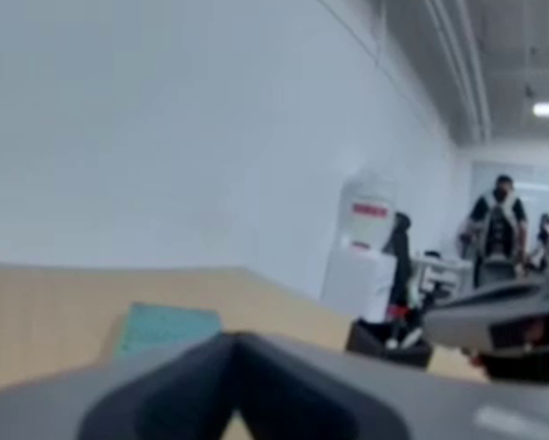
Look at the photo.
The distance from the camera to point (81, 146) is 0.59m.
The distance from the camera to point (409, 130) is 2.34m.
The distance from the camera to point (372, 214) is 1.46m.
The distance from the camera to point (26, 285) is 0.45m.
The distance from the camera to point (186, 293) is 0.68m.
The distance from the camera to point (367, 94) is 1.67m.
